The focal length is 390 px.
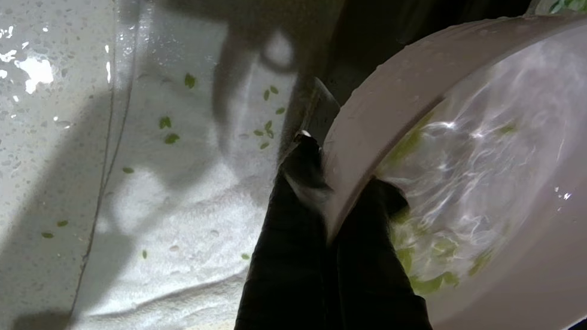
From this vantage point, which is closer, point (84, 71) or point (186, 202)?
point (84, 71)

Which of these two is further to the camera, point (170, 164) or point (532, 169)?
point (170, 164)

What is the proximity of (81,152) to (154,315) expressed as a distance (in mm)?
168

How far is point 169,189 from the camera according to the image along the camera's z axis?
1.036 ft

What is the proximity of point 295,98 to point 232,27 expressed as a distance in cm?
7.7

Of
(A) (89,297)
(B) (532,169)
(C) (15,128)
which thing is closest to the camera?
(B) (532,169)

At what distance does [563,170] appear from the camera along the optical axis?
15.6cm

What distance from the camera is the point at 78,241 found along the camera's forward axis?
30.2 centimetres

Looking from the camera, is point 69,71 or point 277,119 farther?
point 277,119

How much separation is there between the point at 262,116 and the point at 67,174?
0.505ft

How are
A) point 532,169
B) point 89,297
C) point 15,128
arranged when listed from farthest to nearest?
point 89,297, point 15,128, point 532,169

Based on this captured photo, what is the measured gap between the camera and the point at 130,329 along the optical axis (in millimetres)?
349

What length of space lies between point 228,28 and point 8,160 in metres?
0.177

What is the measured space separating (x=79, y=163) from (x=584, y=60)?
11.48 inches

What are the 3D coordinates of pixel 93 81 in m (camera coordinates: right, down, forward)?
(-0.135, -0.056, 0.262)

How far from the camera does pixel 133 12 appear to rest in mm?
257

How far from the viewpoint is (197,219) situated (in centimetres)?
33.8

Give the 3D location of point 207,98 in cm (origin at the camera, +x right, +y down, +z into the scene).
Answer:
(-6.6, -5.0, 30.0)

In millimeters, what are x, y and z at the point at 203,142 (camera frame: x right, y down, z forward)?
(-72, -17, 312)

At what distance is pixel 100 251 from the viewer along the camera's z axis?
0.312 meters

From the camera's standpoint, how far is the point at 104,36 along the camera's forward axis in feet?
0.836

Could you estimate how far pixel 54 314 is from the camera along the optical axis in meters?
0.320

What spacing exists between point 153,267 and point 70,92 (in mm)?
163
